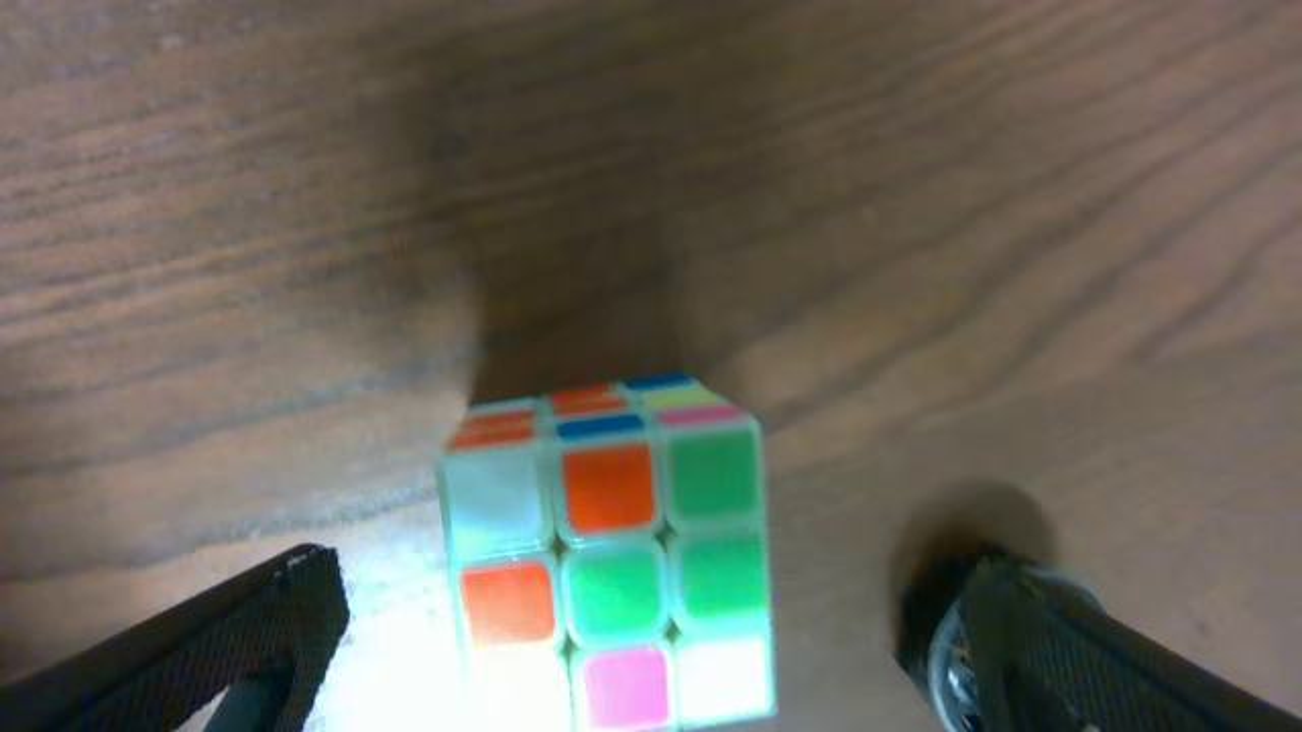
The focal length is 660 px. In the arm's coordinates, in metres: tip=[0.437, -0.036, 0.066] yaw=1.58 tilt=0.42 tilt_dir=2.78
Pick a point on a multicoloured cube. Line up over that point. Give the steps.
Multicoloured cube: at (603, 476)
Spot straight below the gripper: (626, 560)
Offset right in the image ≈ -0.004 m
Offset up in the image ≈ 0.015 m
Image right, in the arm's axes = (cos(yaw), sin(yaw)) = (cos(1.58), sin(1.58)) = (-0.009, 1.000)
Image up, in the arm's axes = (-sin(yaw), cos(yaw)) = (-1.000, -0.009)
Move = offset right × image right + offset up × image up = -0.004 × (-0.009, 1.000) + 0.015 × (-1.000, -0.009) = (-0.015, -0.004) m
Target = tip + move = (0.437, -0.036) + (-0.015, -0.004) = (0.422, -0.040) m
Length of the move = √((-0.015)² + (-0.004)²) = 0.016 m
Lined up to begin with (within 0.02 m)? 0.016 < 0.02, so yes
